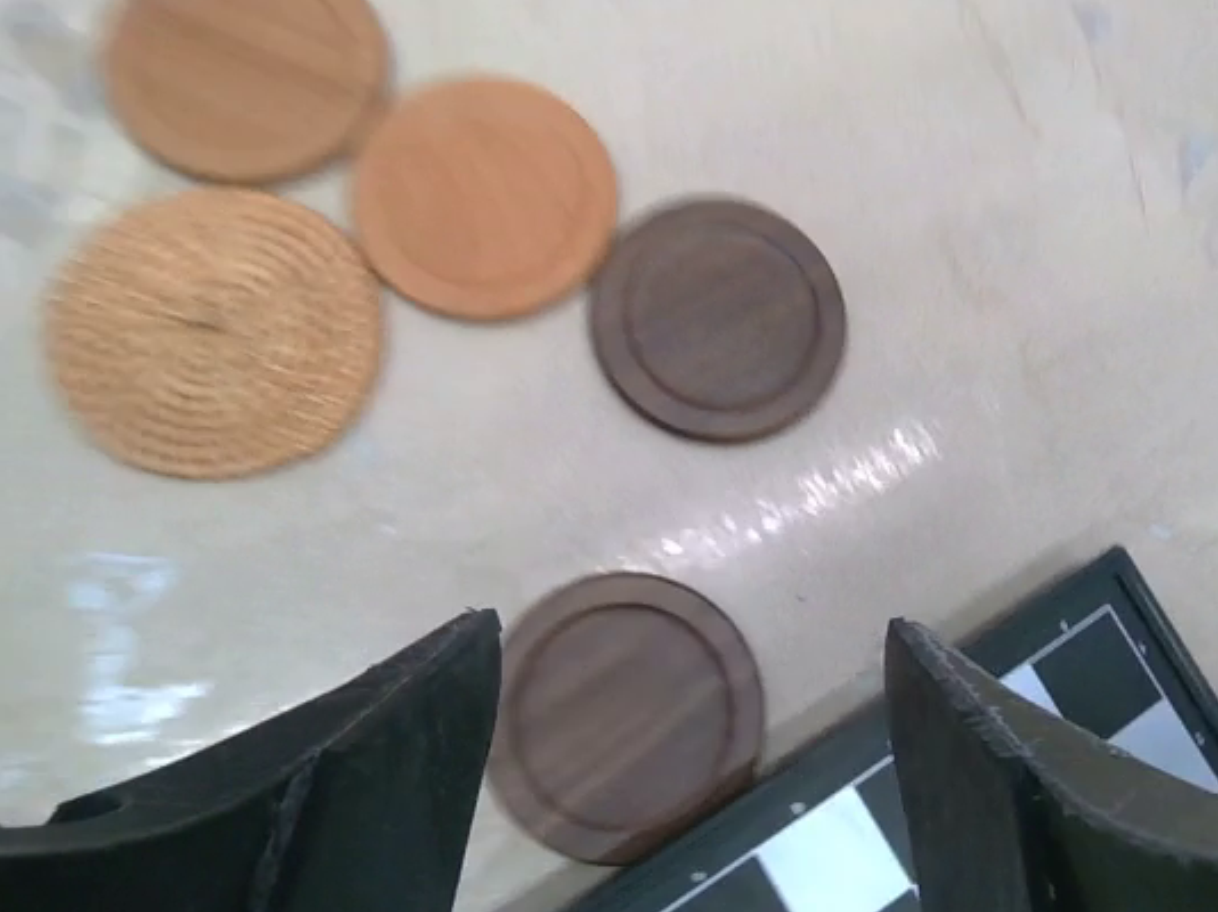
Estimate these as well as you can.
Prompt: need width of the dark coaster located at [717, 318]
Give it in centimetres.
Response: Approximately 8.8 cm

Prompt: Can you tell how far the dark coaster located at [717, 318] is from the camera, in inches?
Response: Approximately 12.2 in

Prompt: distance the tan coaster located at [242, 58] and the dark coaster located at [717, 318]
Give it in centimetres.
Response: Approximately 18.3 cm

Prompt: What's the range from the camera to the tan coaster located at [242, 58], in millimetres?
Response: Approximately 299 mm

